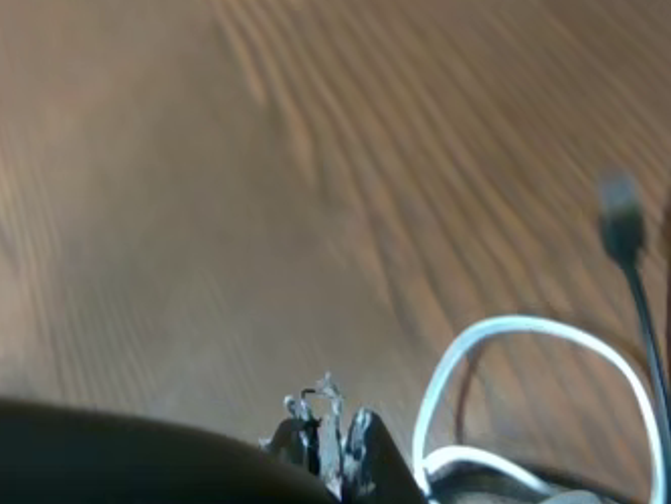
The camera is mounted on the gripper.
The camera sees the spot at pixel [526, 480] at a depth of 0.257 meters.
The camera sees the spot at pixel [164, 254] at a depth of 0.355 meters.
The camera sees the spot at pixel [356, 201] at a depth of 0.321 meters.
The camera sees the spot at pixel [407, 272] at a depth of 0.300 meters.
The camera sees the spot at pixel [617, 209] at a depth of 0.274 meters.
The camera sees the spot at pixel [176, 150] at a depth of 0.373 meters.
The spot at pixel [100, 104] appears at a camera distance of 0.409 meters.
